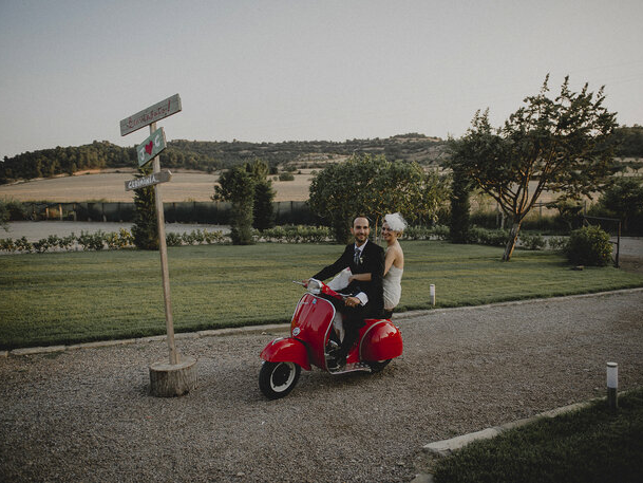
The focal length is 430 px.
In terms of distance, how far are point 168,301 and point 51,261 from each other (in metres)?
12.2

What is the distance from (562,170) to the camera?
612 inches

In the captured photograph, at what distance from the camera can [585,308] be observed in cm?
863

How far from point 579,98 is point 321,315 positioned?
14501mm

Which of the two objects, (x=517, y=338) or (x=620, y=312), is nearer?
(x=517, y=338)

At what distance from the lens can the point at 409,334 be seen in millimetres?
6842

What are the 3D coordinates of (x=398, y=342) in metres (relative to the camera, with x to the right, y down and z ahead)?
(0.92, 1.21, 5.07)

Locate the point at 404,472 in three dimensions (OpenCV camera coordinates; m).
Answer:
(0.63, 1.73, 3.18)

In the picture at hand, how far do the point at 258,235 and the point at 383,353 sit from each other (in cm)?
2063

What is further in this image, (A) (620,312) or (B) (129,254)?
(B) (129,254)

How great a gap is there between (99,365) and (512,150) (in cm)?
1425

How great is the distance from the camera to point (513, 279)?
11886 millimetres

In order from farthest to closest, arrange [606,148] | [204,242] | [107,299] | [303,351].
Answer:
[204,242] > [606,148] > [107,299] > [303,351]

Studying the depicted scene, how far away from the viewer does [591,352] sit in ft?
19.5

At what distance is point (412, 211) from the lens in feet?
59.4

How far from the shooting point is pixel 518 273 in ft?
43.0

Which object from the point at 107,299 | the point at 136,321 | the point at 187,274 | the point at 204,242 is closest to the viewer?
the point at 136,321

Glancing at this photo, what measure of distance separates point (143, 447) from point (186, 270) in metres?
10.2

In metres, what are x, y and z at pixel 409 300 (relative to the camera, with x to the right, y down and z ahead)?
(1.86, 1.25, 8.99)

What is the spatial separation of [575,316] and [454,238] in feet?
56.0

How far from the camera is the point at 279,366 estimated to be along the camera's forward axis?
14.8 ft

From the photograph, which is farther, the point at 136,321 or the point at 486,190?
the point at 486,190

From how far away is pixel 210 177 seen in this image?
257 ft
